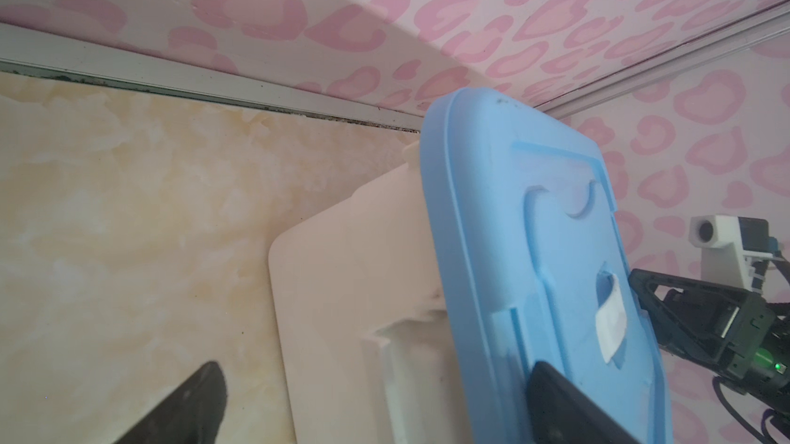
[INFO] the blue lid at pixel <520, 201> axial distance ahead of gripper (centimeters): 4.4
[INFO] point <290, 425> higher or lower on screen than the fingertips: lower
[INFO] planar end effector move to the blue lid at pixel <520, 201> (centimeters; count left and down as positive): [-5.7, -3.4]
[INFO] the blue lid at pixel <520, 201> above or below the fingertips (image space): above
